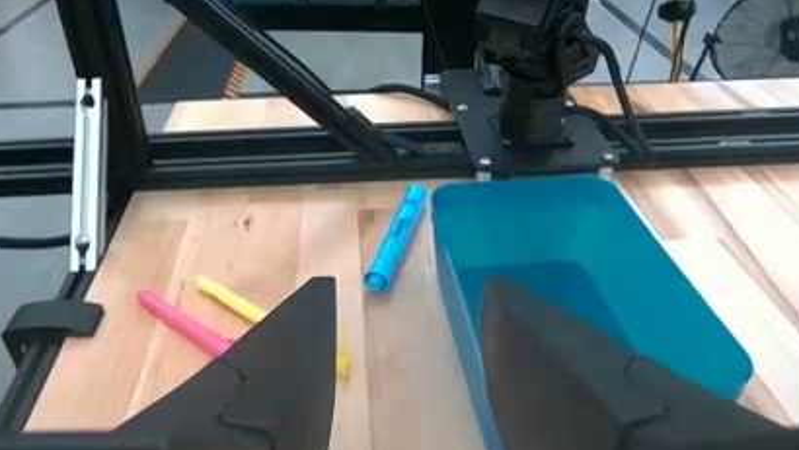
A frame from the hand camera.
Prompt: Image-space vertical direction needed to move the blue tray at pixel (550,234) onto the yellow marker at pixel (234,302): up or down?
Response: down

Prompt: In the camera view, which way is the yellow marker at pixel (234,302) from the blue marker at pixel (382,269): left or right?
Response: left

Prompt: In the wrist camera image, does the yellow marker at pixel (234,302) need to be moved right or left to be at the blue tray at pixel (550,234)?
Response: right

